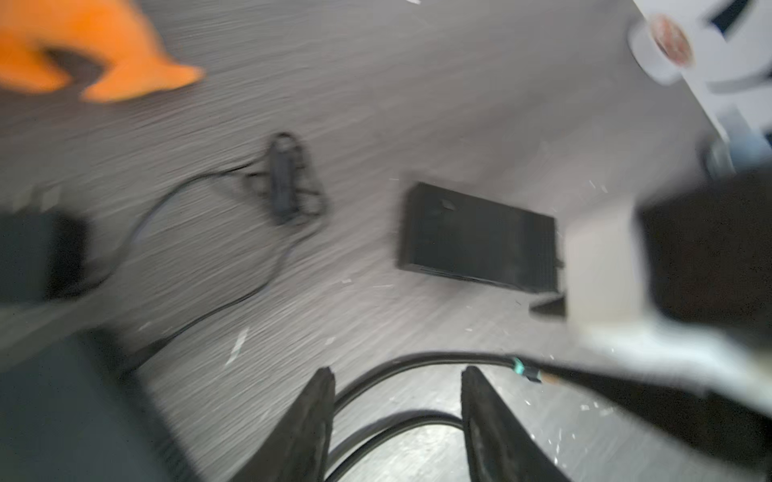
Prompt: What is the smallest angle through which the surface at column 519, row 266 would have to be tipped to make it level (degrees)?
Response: 1

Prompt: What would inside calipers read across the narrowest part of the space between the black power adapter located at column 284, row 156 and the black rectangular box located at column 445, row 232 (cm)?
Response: 8.0

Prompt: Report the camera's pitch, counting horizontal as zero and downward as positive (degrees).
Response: 72

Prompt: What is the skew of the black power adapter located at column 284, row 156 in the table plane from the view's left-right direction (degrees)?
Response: 79

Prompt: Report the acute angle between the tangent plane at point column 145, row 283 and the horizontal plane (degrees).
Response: 0

